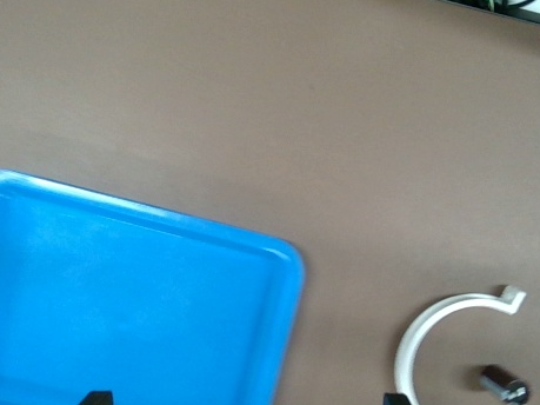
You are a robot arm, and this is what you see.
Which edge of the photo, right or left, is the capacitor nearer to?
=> right
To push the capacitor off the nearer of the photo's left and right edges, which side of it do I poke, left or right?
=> left
